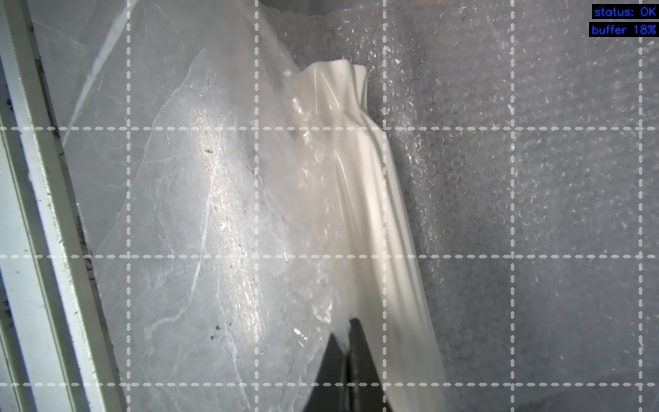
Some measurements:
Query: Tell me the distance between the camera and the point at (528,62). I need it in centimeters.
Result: 18.5
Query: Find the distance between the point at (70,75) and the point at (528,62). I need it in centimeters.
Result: 33.6
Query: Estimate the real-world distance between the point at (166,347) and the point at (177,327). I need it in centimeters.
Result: 1.6
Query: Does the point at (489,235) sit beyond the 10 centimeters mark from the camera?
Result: yes
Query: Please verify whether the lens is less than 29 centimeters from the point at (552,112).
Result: yes
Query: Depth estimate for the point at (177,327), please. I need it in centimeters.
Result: 16.2
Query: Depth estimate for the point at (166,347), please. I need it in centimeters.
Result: 16.2
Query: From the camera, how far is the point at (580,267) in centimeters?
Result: 18.9
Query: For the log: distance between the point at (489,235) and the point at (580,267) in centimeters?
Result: 8.4
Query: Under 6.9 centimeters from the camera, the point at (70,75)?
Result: no
